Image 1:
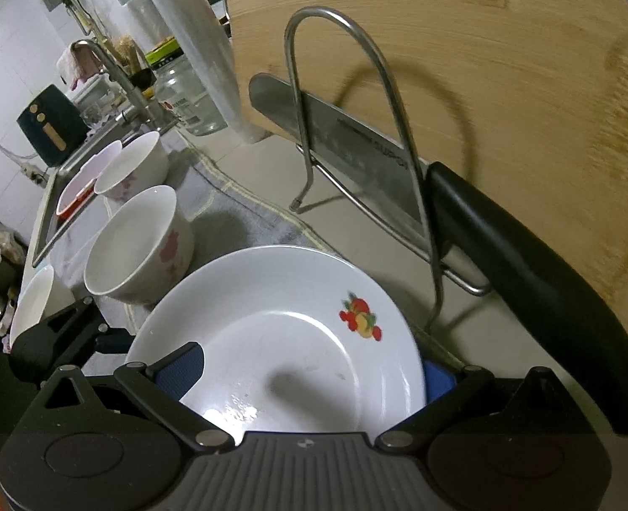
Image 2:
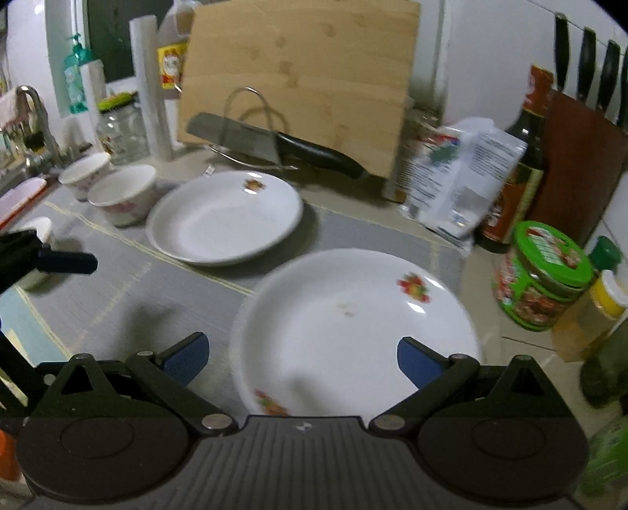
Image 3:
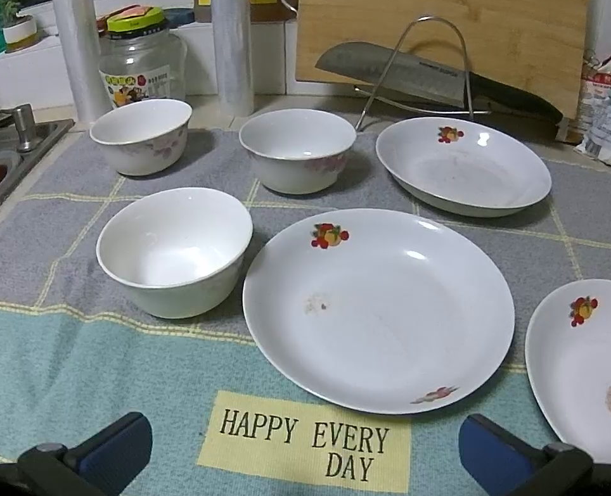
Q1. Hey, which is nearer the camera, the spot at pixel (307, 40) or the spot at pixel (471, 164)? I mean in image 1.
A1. spot at pixel (471, 164)

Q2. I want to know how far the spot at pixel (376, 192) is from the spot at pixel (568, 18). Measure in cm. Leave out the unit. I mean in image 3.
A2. 34.8

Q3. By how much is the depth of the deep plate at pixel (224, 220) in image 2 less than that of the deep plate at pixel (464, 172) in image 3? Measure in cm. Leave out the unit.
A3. 12.5

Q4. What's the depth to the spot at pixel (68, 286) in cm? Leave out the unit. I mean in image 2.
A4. 25.8

